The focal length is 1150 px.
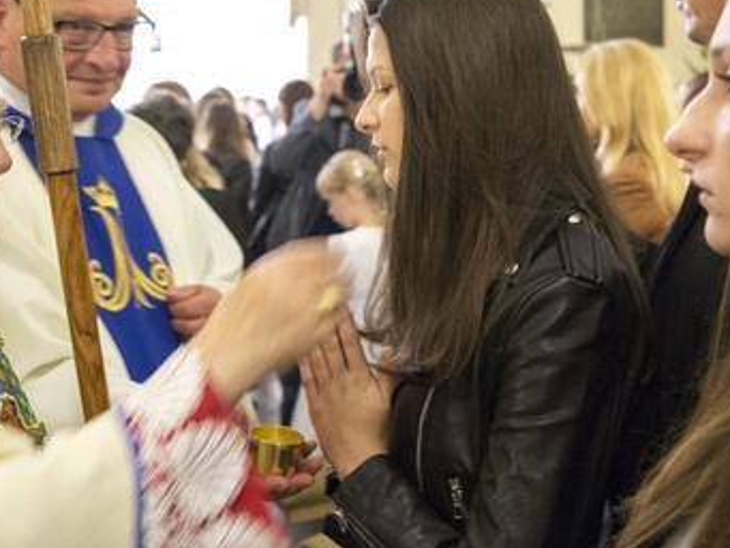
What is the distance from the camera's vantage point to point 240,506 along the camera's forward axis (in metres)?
1.34

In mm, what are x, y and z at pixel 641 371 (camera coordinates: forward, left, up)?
(1695, -413, -146)

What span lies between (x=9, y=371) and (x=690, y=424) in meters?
1.01

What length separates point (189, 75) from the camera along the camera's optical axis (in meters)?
14.4

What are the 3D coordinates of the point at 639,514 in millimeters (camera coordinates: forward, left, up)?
(1274, -309, -271)

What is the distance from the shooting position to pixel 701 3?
6.67ft

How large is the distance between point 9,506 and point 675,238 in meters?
1.19

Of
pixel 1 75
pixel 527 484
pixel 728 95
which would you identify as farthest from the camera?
pixel 1 75

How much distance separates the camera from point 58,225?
1793mm

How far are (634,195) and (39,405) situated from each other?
71.2 inches

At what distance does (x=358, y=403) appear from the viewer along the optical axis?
1.69 meters

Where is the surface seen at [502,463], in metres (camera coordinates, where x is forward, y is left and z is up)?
(1.53, -0.18, -0.25)

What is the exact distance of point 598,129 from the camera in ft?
11.1

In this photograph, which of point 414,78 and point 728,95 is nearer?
point 728,95

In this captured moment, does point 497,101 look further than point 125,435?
Yes

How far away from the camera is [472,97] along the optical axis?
5.56 feet

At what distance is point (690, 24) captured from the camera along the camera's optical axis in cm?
208

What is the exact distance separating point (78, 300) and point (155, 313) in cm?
71

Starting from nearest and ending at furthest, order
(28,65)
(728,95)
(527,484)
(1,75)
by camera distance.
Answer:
1. (728,95)
2. (527,484)
3. (28,65)
4. (1,75)

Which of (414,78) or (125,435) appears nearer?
(125,435)

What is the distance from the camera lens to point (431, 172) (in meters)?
1.70

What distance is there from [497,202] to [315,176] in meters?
4.29

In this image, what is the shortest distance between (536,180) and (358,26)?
0.48m
